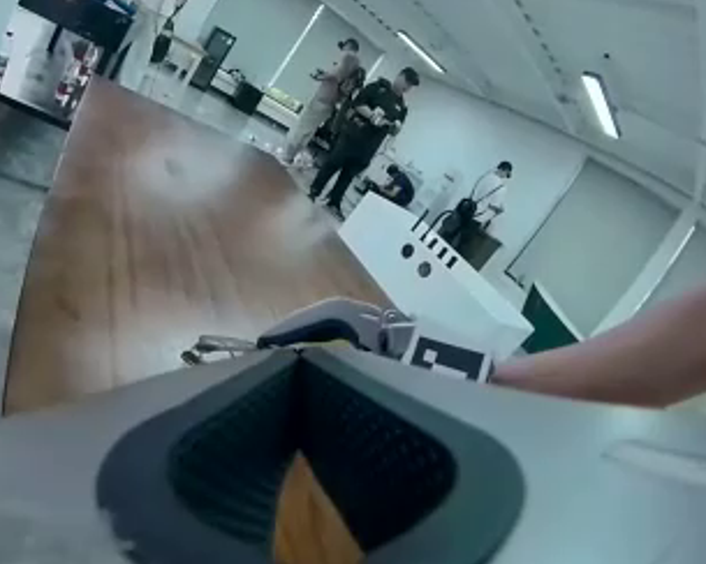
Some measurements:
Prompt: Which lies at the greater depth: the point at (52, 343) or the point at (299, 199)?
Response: The more distant is the point at (299, 199).

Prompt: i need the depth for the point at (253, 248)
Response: Roughly 52.5 cm from the viewpoint.

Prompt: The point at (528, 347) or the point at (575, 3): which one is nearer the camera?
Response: The point at (575, 3) is the nearer one.

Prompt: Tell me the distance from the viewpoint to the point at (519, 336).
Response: 238.0 cm, roughly.

